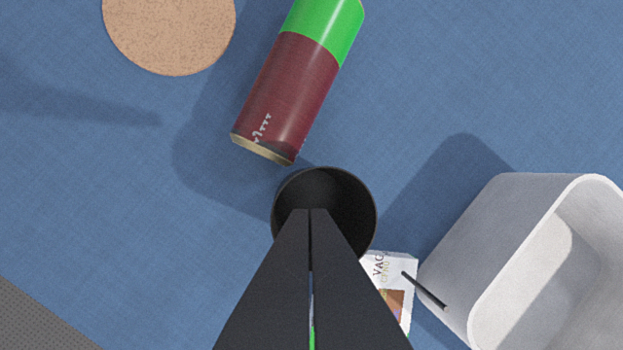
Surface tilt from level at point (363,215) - 90 deg
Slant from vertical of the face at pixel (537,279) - 90 deg
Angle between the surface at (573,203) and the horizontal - 90 deg
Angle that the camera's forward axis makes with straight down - 6 deg
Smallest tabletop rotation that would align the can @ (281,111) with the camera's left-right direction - 64 deg
